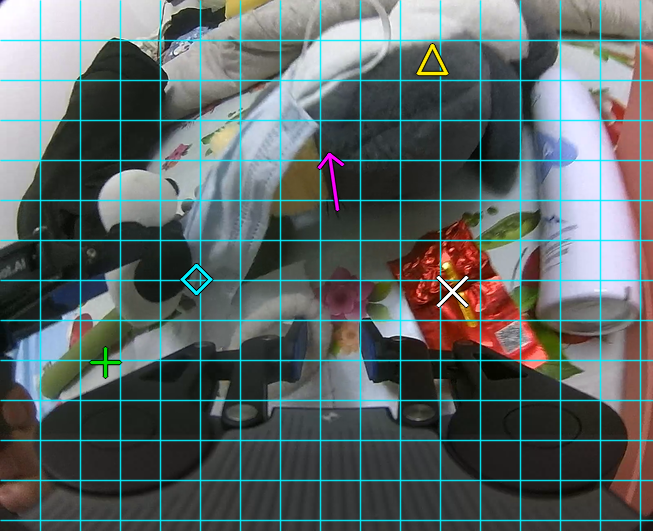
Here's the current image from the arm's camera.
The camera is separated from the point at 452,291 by 0.154 m.
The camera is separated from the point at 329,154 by 0.125 m.
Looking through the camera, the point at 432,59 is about 0.130 m away.
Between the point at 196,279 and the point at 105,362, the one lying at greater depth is the point at 105,362.
